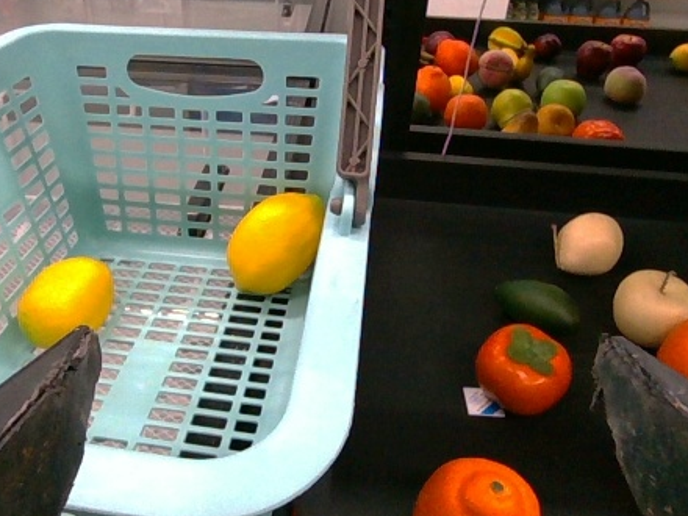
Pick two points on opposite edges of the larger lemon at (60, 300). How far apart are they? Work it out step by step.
True size ≈ 6.7 cm
Edge pixels: (18, 317), (113, 281)
Size in the image = sqrt((113 - 18)^2 + (317 - 281)^2) = 102 px
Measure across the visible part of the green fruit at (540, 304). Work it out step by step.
True size ≈ 9.2 cm
Edge pixels: (494, 290), (579, 317)
Size in the image = sqrt((579 - 494)^2 + (317 - 290)^2) = 89 px
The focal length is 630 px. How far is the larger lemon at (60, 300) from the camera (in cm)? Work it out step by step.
Depth = focal length * true size / size in the image = 630 * 6.7 / 102 = 41.4 cm
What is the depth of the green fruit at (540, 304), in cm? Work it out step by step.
Depth = focal length * true size / size in the image = 630 * 9.2 / 89 = 65.1 cm
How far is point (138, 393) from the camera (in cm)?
40.3
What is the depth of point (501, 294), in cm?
70.1
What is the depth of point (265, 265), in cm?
44.9
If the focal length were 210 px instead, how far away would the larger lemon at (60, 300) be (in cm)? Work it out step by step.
Depth = focal length * true size / size in the image = 210 * 6.7 / 102 = 13.8 cm
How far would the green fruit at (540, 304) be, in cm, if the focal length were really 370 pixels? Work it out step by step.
Depth = focal length * true size / size in the image = 370 * 9.2 / 89 = 38.2 cm
